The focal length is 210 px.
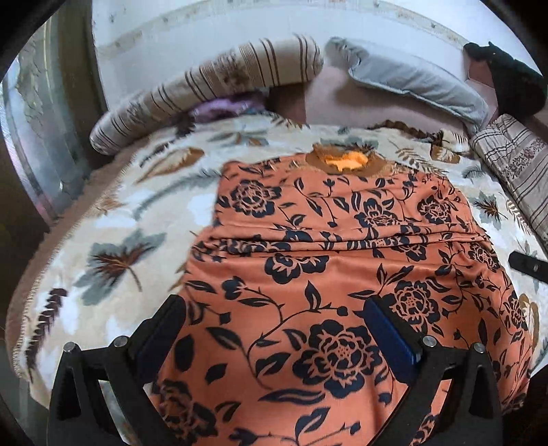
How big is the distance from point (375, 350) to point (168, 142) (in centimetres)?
63.4

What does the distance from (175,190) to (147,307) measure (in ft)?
0.733

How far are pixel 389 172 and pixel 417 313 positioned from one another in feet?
0.879

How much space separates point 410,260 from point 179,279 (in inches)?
10.93

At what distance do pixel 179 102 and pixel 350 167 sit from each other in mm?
458

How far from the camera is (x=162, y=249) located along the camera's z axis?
245mm

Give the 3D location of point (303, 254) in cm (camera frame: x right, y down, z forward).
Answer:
(3.3, 2.0, 22.5)

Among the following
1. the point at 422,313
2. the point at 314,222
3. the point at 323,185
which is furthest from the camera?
the point at 323,185

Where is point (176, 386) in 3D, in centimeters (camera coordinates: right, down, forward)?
(-7.8, 12.3, 12.5)

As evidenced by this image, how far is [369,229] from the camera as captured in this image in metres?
0.237

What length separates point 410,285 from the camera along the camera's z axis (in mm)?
192

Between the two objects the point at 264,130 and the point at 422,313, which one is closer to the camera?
the point at 422,313

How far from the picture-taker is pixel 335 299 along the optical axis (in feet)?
0.627

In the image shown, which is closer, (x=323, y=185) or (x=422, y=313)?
(x=422, y=313)

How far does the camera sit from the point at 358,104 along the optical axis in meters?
0.502

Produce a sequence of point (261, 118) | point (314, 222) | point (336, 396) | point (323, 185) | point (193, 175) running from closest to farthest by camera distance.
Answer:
point (336, 396), point (314, 222), point (323, 185), point (193, 175), point (261, 118)

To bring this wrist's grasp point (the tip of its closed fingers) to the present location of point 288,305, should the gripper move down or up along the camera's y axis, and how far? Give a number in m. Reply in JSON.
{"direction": "down", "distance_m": 0.030}

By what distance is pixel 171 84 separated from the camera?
379 mm

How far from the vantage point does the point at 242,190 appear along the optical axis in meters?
0.285

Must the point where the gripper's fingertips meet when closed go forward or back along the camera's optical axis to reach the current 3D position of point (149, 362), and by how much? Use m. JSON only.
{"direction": "back", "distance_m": 0.070}

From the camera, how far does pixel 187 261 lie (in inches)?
8.46

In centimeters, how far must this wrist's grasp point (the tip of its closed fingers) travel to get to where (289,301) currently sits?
6.8

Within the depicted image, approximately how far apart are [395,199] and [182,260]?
0.994 ft

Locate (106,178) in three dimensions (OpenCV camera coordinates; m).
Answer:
(-0.440, -0.150, 0.411)

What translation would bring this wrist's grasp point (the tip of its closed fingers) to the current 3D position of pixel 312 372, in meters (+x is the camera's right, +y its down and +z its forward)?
(0.032, 0.076, 0.013)

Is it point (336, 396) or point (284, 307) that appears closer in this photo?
point (336, 396)

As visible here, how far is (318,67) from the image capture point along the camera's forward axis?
39.0 cm
